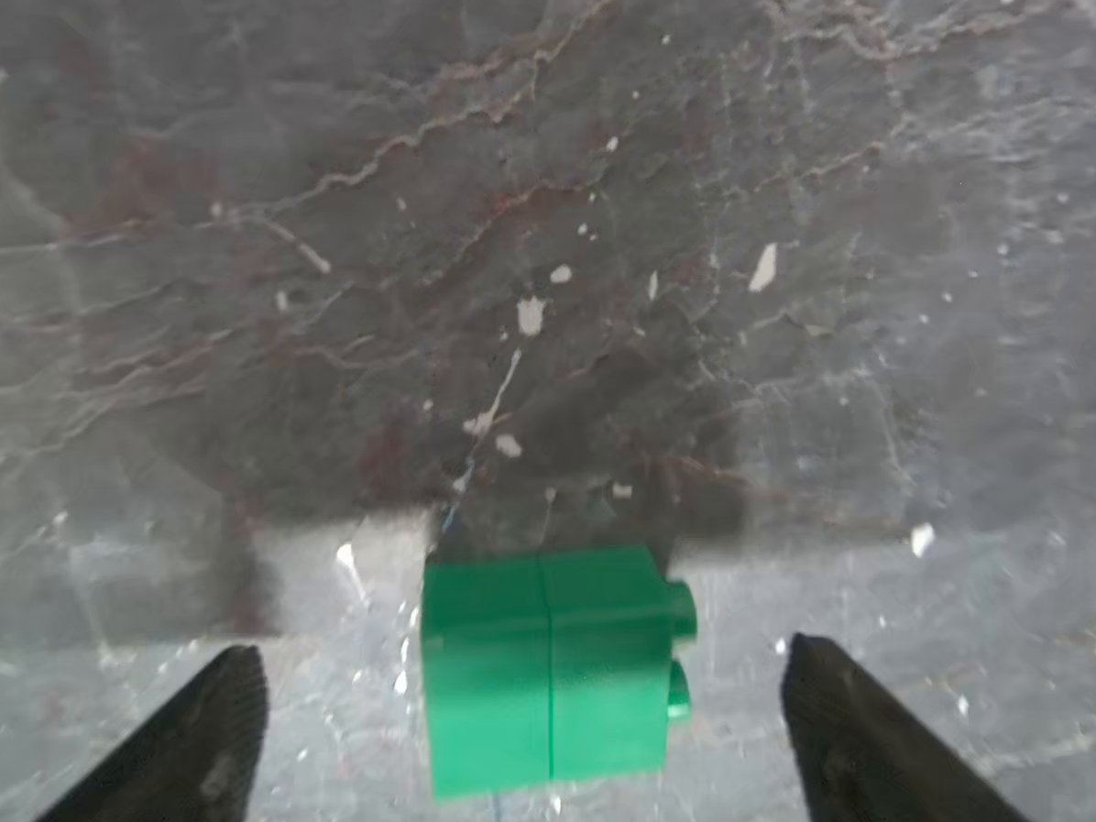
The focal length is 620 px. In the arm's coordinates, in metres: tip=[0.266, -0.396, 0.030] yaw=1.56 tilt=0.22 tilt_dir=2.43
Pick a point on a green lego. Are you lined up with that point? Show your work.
Green lego: pixel (555, 684)
Going straight down, the gripper lands at: (526, 685)
Offset right in the image ≈ 0.004 m
Offset up in the image ≈ 0.006 m
Image right, in the arm's axes = (cos(yaw), sin(yaw)) = (cos(1.56), sin(1.56)) = (0.011, 1.000)
Image up, in the arm's axes = (-sin(yaw), cos(yaw)) = (-1.000, 0.011)
Move = offset right × image right + offset up × image up = 0.004 × (0.011, 1.000) + 0.006 × (-1.000, 0.011) = (-0.006, 0.004) m
Target = tip + move = (0.266, -0.396) + (-0.006, 0.004) = (0.260, -0.392) m
Distance to move = √((-0.006)² + 0.004²) = 0.007 m
Lined up (within 0.02 m)? 0.007 < 0.02, so yes
